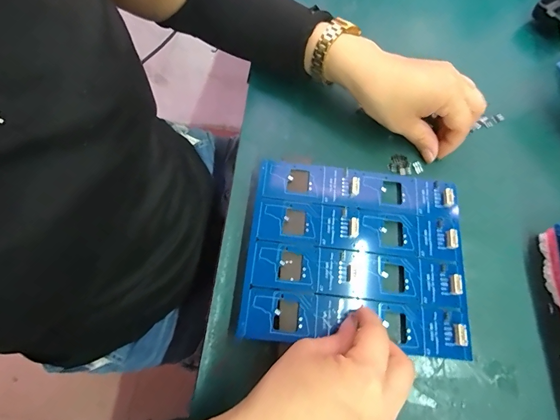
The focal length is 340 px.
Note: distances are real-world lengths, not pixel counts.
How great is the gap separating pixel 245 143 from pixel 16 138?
0.203 meters

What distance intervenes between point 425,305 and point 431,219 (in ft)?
0.258

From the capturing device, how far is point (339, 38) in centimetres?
31.0

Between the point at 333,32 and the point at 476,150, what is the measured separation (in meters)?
0.205

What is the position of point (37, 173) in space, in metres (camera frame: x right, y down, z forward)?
(-0.126, -0.019, 0.176)

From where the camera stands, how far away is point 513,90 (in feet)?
1.294

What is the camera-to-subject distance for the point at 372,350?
205 millimetres

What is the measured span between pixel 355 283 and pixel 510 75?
0.324 metres

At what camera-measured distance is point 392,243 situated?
303mm

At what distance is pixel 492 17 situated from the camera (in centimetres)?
42.6

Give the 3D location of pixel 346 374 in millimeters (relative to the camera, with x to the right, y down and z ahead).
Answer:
(37, 93, 190)

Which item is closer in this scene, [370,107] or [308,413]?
[308,413]

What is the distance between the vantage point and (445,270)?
0.294m

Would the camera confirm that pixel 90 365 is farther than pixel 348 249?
Yes

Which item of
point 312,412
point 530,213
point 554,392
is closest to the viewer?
point 312,412

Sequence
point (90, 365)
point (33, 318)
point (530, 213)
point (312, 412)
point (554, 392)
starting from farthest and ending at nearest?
1. point (90, 365)
2. point (530, 213)
3. point (554, 392)
4. point (33, 318)
5. point (312, 412)

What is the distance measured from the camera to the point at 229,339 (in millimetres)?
285

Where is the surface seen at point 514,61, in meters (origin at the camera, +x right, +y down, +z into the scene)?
(0.279, -0.177, 0.402)

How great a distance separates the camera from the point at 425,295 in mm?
288

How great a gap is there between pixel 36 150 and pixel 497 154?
1.344 ft

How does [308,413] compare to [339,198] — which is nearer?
[308,413]

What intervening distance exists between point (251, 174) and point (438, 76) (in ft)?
0.622

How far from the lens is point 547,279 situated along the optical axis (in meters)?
0.292
